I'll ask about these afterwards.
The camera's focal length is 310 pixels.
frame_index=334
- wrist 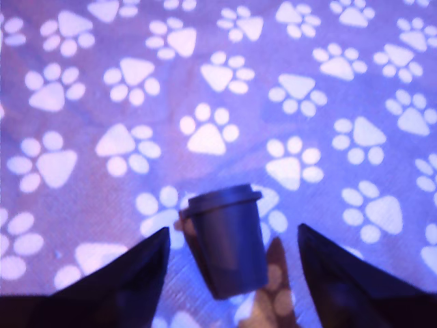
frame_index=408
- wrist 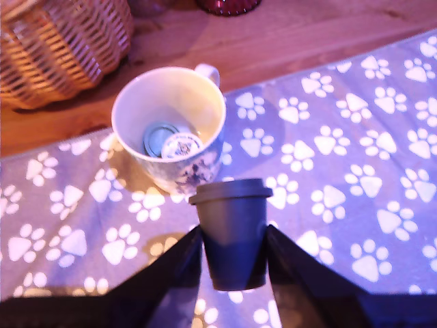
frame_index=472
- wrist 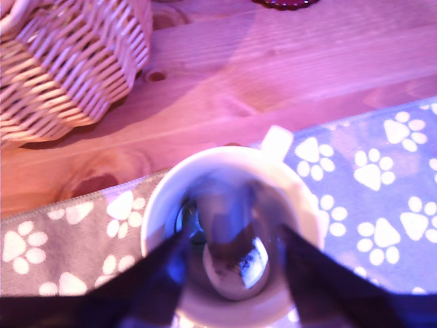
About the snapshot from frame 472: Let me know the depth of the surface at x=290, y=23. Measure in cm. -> 26.8 centimeters
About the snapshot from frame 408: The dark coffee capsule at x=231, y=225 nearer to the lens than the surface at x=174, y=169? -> Yes
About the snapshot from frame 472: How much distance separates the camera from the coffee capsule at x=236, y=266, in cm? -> 15.7 centimeters
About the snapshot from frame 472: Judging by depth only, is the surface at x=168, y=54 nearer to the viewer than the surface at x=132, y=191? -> No
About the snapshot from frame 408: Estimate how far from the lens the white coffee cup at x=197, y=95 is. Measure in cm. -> 25.1 centimeters
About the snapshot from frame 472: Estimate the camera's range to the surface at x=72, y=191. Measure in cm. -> 22.2 centimeters
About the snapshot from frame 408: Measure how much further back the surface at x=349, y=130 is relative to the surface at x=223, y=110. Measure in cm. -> 8.3 centimeters
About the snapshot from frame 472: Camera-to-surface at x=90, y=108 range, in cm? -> 19.0 centimeters
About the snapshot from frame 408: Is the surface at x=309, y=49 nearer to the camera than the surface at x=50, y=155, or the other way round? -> The surface at x=50, y=155
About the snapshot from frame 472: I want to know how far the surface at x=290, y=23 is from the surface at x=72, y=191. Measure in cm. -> 22.3 centimeters
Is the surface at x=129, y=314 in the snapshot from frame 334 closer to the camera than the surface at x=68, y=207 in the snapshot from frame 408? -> Yes
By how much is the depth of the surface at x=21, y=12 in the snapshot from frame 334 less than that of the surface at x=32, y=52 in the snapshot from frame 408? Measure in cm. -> 6.2 centimeters
